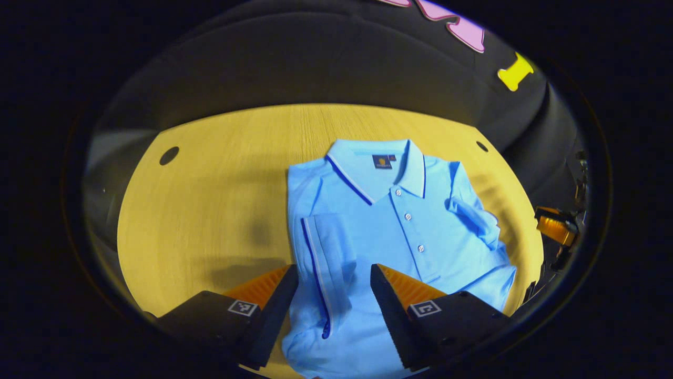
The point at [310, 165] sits 22.8 centimetres from the camera.
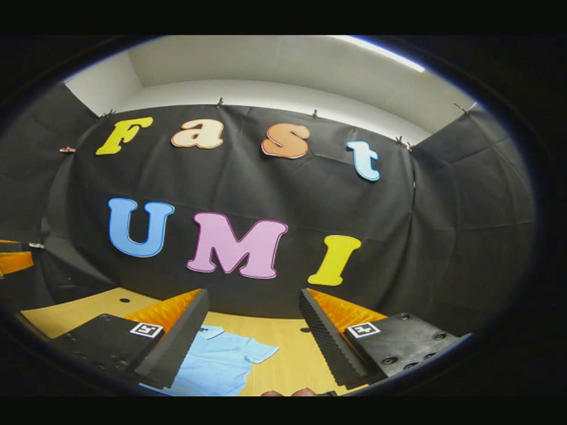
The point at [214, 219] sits 64.4 centimetres from the camera.
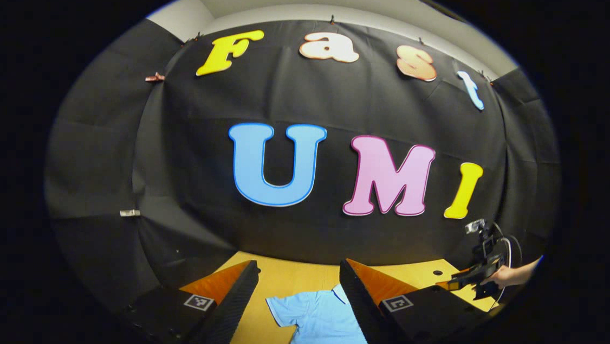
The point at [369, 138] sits 55.8 centimetres from the camera.
